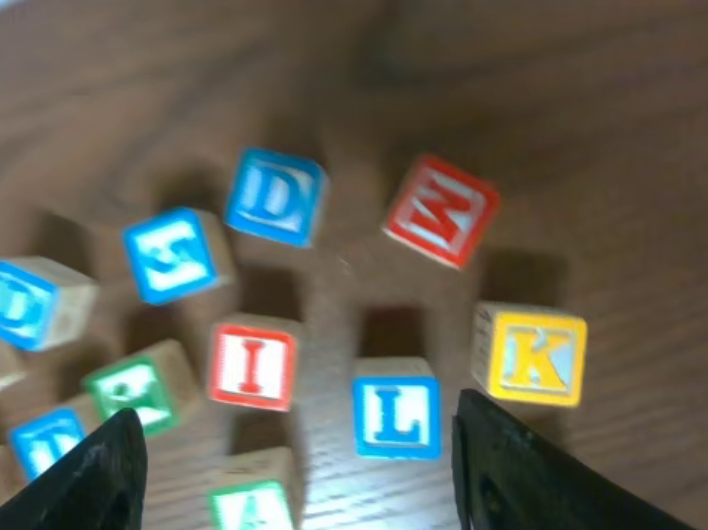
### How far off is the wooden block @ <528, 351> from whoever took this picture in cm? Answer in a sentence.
From the lens, the wooden block @ <528, 351> is about 16.7 centimeters away.

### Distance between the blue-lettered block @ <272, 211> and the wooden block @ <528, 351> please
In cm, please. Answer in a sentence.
A straight line from the blue-lettered block @ <272, 211> to the wooden block @ <528, 351> would be 10.2 centimeters long.

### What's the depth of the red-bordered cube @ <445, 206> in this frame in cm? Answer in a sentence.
The distance from the camera to the red-bordered cube @ <445, 206> comes out to 17.0 centimeters.

